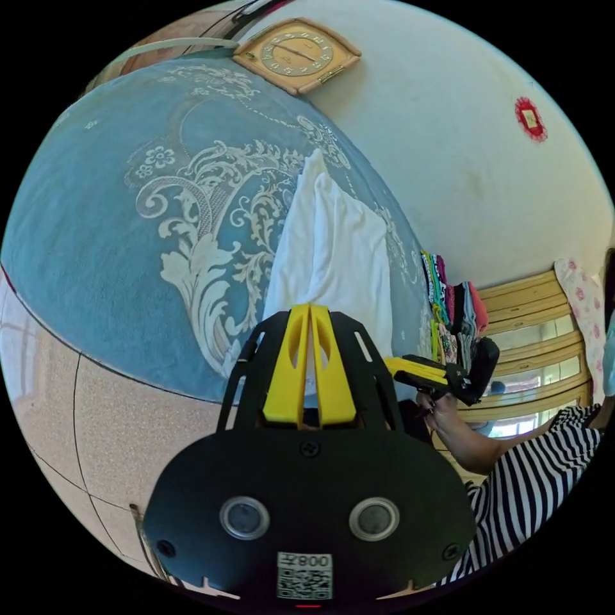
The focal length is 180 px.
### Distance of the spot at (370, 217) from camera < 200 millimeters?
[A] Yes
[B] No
B

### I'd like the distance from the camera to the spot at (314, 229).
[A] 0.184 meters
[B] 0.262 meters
B

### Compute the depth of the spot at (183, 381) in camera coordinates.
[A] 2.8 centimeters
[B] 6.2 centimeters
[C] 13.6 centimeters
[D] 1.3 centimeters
C

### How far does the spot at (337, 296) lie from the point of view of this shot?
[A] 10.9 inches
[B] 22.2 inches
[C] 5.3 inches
A

